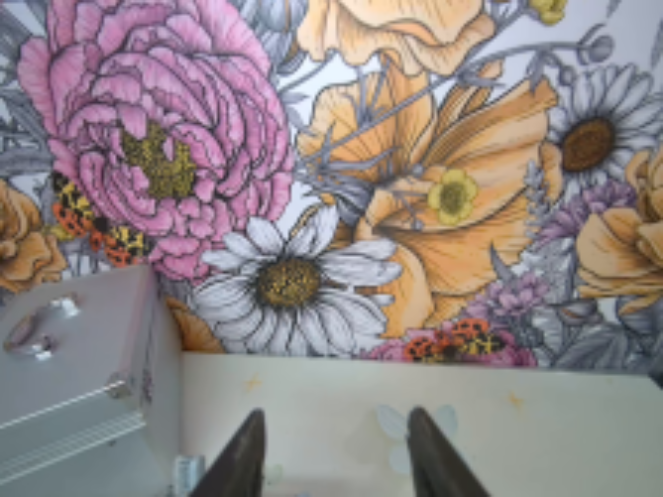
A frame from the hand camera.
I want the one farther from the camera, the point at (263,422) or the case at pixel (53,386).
The case at pixel (53,386)
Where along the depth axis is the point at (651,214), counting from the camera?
32.9 cm
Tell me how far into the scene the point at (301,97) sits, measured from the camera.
32.1 cm
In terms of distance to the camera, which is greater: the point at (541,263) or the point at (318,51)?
The point at (541,263)
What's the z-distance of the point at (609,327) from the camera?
40.0 cm
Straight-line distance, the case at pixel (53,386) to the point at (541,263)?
54.3 cm
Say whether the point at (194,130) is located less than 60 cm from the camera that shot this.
Yes
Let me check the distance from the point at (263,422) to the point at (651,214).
48.0 cm
